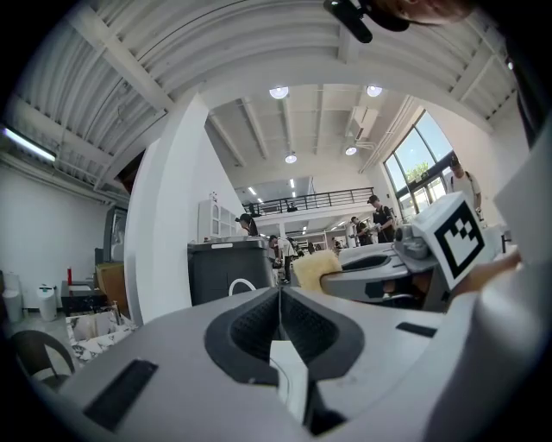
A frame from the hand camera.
distance camera the sponge at (313, 266)
A) 5cm B) 16cm C) 29cm D) 9cm
-> B
Between pixel (304, 157) and pixel (317, 299), which is at greater depth?
A) pixel (304, 157) B) pixel (317, 299)
-> A
Can you tell how far pixel (193, 183) is from the camera?
A) 379cm B) 200cm
-> B
What's the depth to pixel (186, 135)?
A) 158cm B) 75cm
-> B
Is pixel (263, 173) set back farther from the camera than pixel (269, 101)?
A) No B) Yes
-> B
Distance of pixel (189, 251) from the lens?
A) 175cm B) 80cm
-> B
Can you estimate how far the sponge at (313, 266) is from pixel (193, 183)?
A) 114cm B) 250cm C) 546cm D) 52cm
-> B
